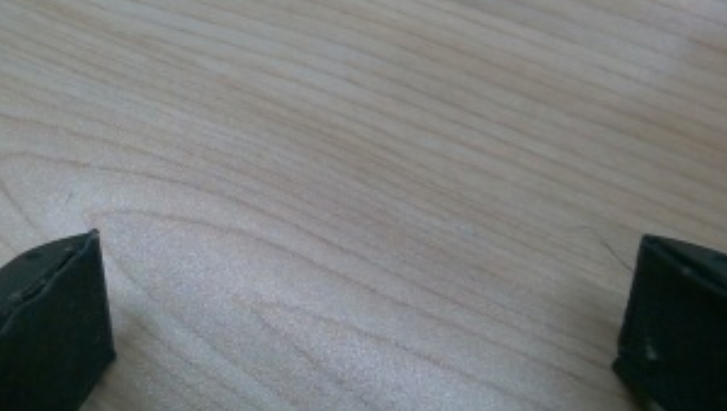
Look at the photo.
I want to know how far the spot at column 713, row 387 is from the camera. In cm, please. Digits only.

7.2

distance from camera to the spot at column 127, row 49? In cm, please. Digits only.

12.5

Estimate depth: the spot at column 40, row 273. In cm, please. Digits only.

6.4

Not the pixel distance, the real one: how far is the spot at column 40, row 273 from the spot at column 115, row 178? In cm, please. Digits only.

4.8

Along the viewing direction, how far away is the spot at column 647, row 261? In cm, please. Digits only.

8.1

